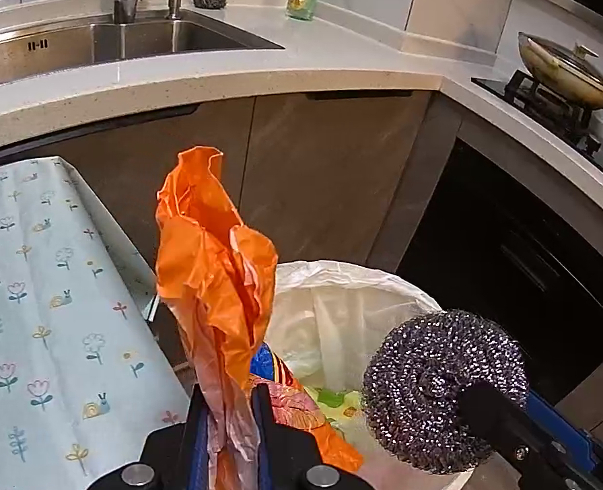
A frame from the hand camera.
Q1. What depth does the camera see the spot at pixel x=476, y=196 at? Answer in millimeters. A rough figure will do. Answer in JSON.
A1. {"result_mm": 924}

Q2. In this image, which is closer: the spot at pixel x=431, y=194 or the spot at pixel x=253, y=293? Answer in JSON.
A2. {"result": "spot at pixel x=253, y=293"}

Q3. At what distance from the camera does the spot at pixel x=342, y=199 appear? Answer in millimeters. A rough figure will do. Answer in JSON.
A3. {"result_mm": 961}

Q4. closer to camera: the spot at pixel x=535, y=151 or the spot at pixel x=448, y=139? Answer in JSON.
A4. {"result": "spot at pixel x=535, y=151"}

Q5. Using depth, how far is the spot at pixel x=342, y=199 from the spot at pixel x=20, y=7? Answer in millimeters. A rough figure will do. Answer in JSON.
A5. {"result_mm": 890}

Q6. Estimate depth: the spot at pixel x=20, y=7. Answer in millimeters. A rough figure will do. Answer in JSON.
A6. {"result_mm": 670}

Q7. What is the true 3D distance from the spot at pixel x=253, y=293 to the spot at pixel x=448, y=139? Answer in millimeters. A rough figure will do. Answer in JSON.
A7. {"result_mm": 945}

